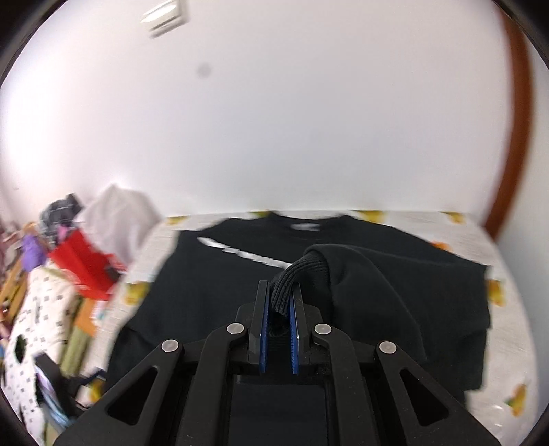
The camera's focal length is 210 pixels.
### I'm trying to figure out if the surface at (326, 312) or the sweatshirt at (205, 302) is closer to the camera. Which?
It looks like the surface at (326, 312) is nearer.

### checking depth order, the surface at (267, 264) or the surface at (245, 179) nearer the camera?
Pretty sure it's the surface at (267, 264).

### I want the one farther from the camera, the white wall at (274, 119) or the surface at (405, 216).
Looks like the surface at (405, 216).

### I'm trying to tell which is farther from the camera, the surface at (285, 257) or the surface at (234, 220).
The surface at (234, 220).

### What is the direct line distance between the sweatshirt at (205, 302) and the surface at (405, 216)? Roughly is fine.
Roughly 45 centimeters.

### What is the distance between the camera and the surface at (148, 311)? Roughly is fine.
The camera is 30 centimeters from the surface at (148, 311).

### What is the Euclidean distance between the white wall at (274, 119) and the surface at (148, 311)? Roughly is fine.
Just about 41 centimeters.

